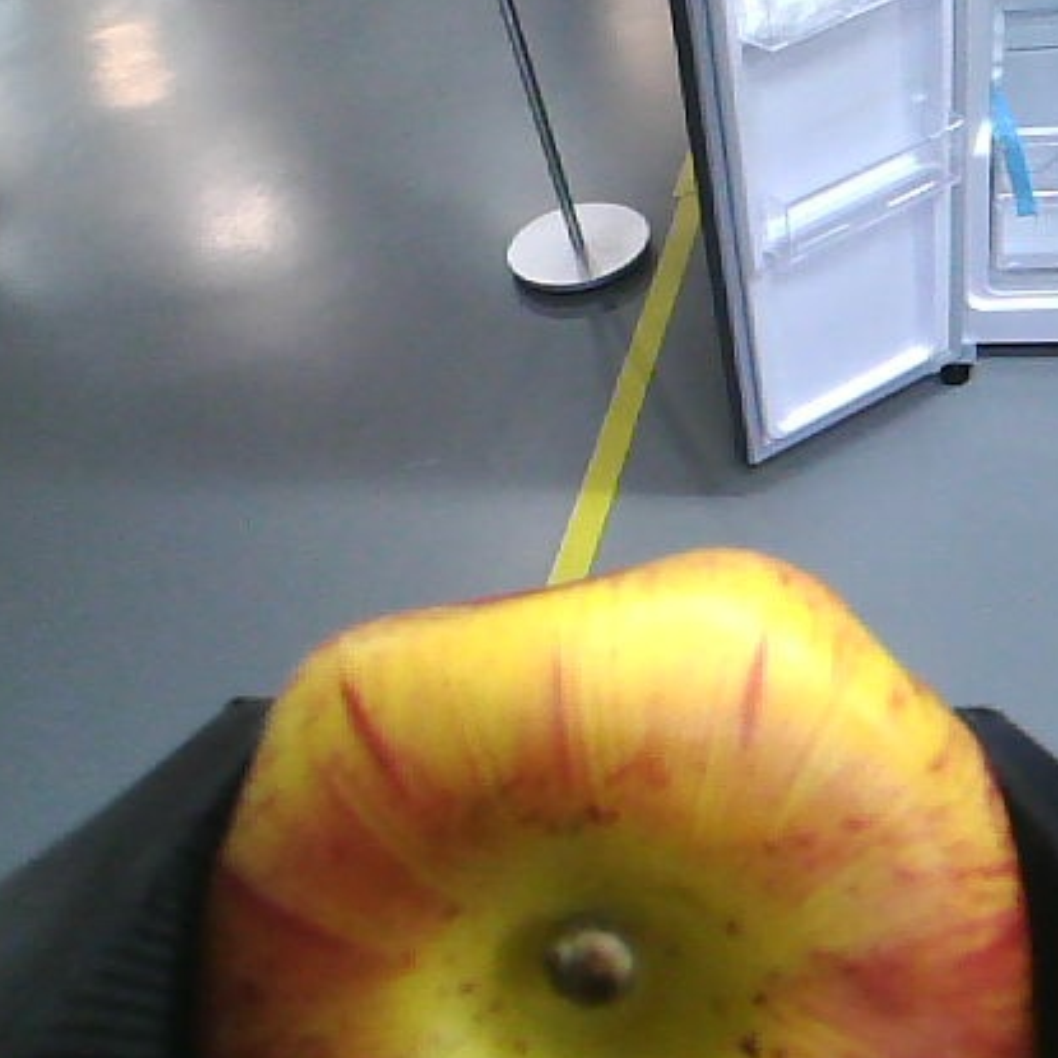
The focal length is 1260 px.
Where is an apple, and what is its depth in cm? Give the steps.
Pixel: (610, 852)
Endpoints: (225, 841), (1010, 841)
Size in the image = 1010 - 225 = 785 px
Physical size ≈ 5.9 cm
Depth = focal length × physical size / size in the image = 1260 × 5.9 / 785 = 9.5 cm
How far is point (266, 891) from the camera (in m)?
0.094
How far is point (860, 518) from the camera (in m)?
1.744
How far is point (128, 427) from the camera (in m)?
2.239
